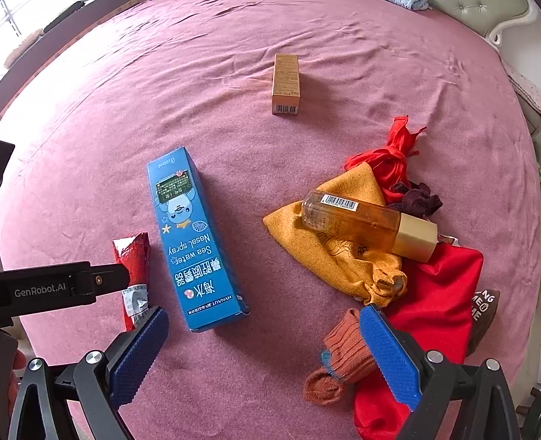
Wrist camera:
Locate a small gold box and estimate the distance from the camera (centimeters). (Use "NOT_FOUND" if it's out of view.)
column 285, row 84, 29 cm

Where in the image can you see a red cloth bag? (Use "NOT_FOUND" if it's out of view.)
column 433, row 309

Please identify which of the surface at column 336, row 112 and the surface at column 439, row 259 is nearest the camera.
surface at column 439, row 259

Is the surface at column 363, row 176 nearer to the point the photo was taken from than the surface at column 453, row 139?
Yes.

